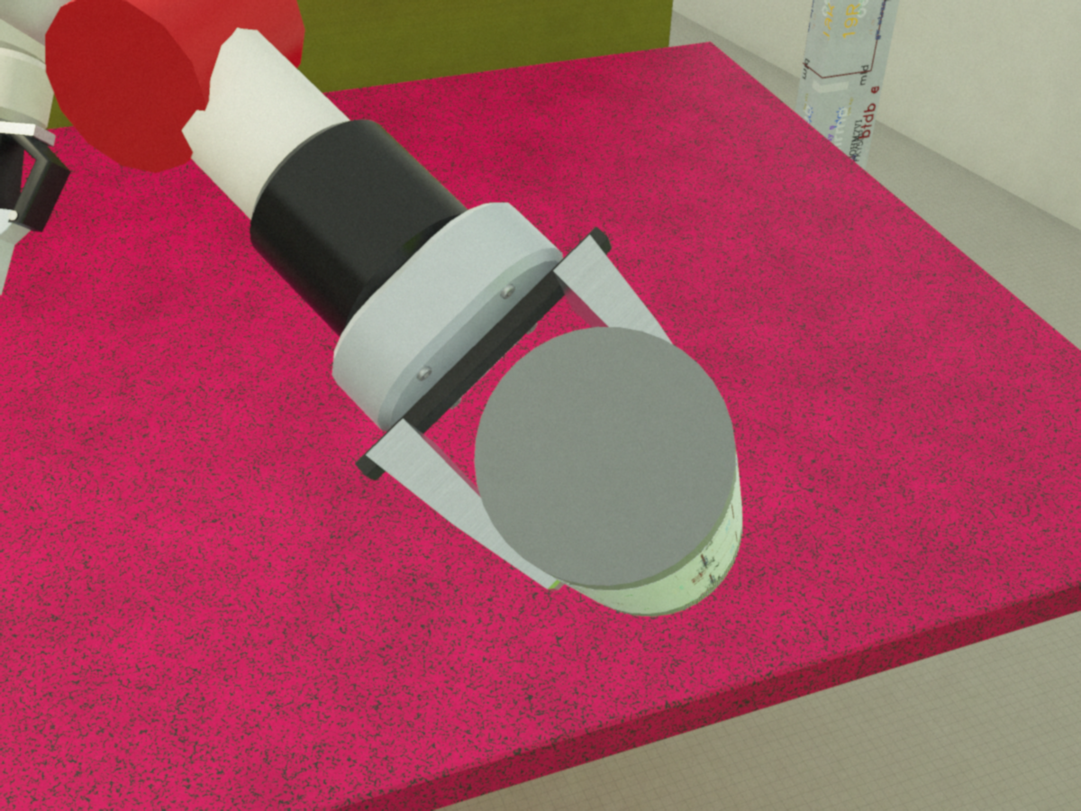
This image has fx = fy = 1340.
**Question:** Which of these is closer to the viewer: the bottle at (613, 469) or the spot at (542, 310)?
**Answer:** The bottle at (613, 469).

**Question:** Nearer to camera: the spot at (685, 526), or the spot at (0, 388)?
**Answer:** The spot at (685, 526).

**Question:** Not the pixel distance, the real one: how far is the bottle at (613, 469) from the spot at (542, 310)? (in m)
**Answer:** 0.12 m.

**Question:** Tell me the distance from the camera to the spot at (823, 697). (in m)
**Answer:** 1.89 m.

**Question:** Find the depth of the spot at (976, 149). (in m)
**Answer:** 3.12 m.

**Question:** distance the spot at (823, 697) and the spot at (0, 388)
(in m)
**Answer:** 1.30 m.

**Question:** Check whether the distance from the camera to the spot at (909, 72) is below 2.2 m.
**Answer:** No.

**Question:** Checking: how far is the spot at (903, 141) from the spot at (909, 72)? (in m)
**Answer:** 0.16 m.

